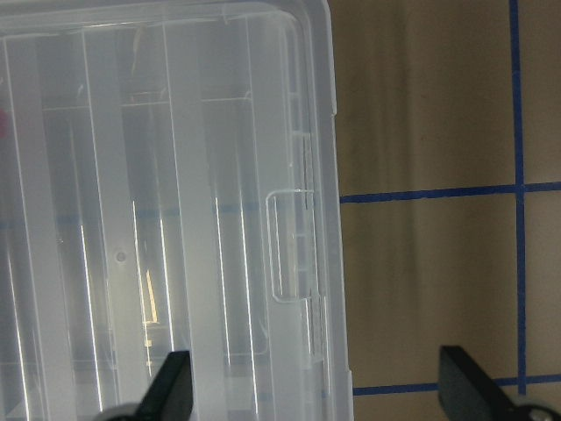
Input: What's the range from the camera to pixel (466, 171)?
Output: 48.3 cm
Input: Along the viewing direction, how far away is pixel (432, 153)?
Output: 48.2 cm
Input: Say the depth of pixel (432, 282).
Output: 49.4 cm
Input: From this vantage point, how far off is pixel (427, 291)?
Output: 49.5 cm
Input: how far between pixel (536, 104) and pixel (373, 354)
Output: 35.5 cm
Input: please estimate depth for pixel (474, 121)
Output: 47.8 cm
